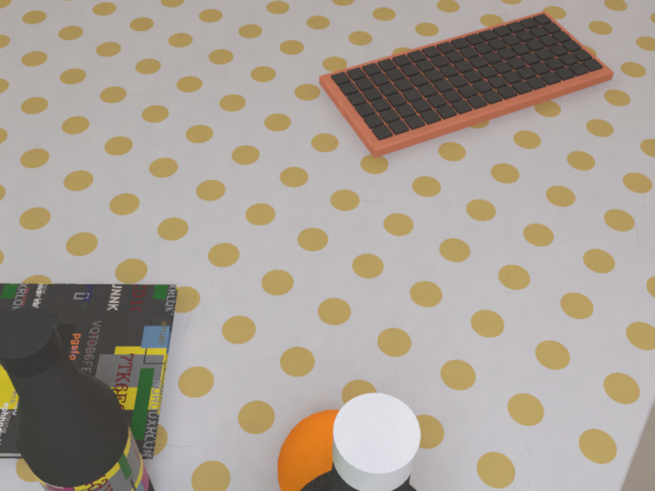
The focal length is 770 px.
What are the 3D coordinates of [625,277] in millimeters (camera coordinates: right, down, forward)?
(267, 28, 691)

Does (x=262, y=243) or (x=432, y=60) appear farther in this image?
(x=432, y=60)

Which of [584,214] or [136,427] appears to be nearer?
[136,427]

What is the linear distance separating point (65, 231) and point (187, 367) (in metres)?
0.19

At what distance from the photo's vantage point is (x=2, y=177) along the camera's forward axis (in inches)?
29.76

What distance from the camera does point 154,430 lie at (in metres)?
0.58

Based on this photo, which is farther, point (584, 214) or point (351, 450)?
point (584, 214)

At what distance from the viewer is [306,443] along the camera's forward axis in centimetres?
50.9

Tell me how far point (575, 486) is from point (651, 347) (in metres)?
0.15

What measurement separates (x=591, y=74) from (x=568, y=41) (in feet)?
0.19

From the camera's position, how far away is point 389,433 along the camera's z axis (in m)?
0.27

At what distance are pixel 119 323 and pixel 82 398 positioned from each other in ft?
0.75

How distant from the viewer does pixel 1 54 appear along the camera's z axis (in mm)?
880

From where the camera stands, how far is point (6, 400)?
0.59 metres

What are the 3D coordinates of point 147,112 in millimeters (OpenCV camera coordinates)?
(-191, -141, 821)

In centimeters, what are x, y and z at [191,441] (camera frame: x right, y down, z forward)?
(-10.3, 14.8, 58.4)

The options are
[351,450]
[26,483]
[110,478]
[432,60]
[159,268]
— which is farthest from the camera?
[432,60]

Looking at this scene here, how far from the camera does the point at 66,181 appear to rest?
75.5cm

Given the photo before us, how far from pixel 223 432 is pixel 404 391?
14.4 cm

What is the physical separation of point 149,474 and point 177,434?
0.04 meters

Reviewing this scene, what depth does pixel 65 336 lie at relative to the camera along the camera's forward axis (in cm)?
63.0

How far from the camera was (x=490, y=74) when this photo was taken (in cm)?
84.4

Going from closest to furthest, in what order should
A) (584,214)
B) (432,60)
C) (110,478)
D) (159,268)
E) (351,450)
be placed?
(351,450), (110,478), (159,268), (584,214), (432,60)
